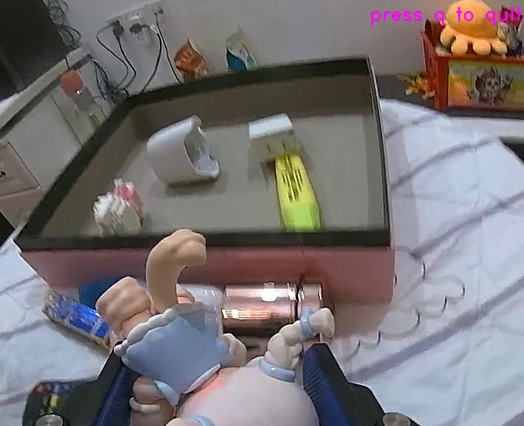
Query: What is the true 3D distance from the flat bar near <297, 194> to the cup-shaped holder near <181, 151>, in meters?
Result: approx. 0.109 m
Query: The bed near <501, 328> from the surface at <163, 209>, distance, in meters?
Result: approx. 0.278 m
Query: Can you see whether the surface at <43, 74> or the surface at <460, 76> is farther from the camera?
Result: the surface at <43, 74>
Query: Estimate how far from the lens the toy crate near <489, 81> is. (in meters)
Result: approx. 0.816 m
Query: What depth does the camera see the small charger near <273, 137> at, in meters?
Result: approx. 0.307 m
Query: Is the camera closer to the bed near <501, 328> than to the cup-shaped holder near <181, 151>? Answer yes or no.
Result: yes
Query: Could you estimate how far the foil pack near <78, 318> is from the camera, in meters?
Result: approx. 0.242 m
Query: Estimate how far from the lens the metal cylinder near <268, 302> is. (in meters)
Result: approx. 0.185 m
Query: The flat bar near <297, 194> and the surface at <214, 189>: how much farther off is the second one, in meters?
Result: approx. 0.056 m
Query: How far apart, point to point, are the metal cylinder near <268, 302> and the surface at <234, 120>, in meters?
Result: approx. 0.267 m
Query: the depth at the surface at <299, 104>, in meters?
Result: approx. 0.381 m
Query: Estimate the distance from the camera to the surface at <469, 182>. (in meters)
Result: approx. 0.261 m
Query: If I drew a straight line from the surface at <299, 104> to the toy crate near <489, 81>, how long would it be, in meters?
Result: approx. 0.753 m
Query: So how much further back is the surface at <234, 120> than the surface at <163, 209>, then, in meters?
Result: approx. 0.082 m
